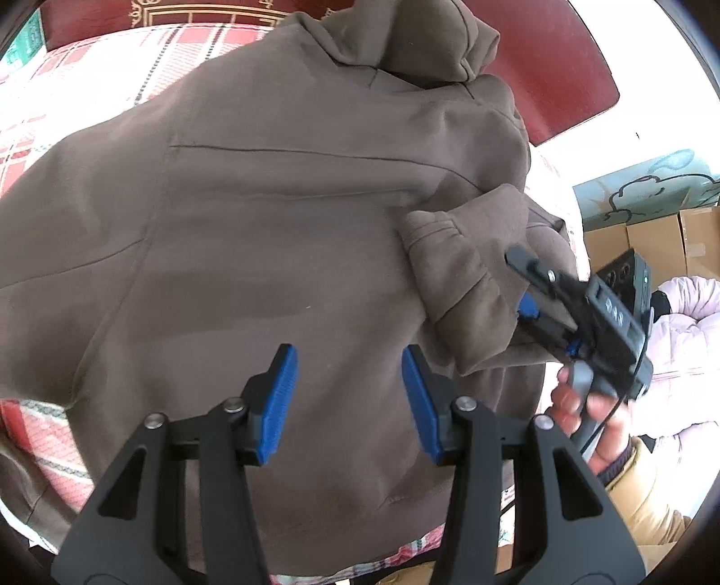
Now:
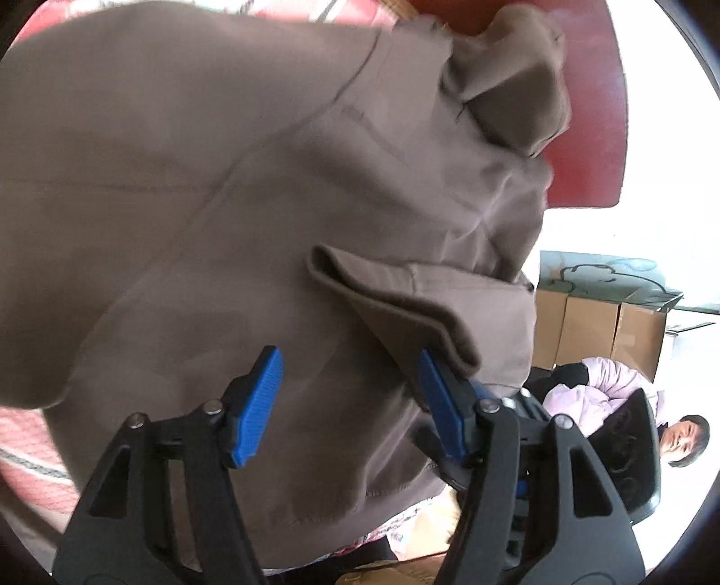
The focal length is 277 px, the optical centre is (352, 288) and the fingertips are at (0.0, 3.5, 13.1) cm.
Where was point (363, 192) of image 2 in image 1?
[265, 196]
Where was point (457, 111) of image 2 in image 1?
[370, 78]
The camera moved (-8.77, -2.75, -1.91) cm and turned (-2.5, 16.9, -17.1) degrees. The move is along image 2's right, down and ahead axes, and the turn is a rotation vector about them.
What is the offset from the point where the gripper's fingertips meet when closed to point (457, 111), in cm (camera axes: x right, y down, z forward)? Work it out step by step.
In image 1: (370, 78)
Lens distortion: too large to triangulate
Depth ≈ 20.0 cm
Right of the camera ≈ 9.5 cm
Down from the camera ≈ -15.9 cm
Offset = (right, down, depth) - fingertips = (9.5, -15.9, 20.0) - (0.0, 3.5, 13.1) = (9.5, -19.4, 6.9) cm
Is that point where the fingertips would close? no
